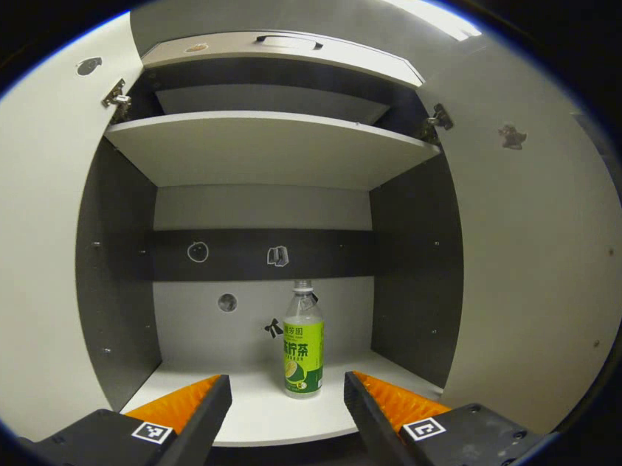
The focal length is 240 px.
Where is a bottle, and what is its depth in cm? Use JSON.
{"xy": [303, 322], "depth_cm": 32.2}
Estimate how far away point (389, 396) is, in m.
0.104
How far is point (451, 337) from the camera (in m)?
0.273
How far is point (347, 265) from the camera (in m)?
0.510
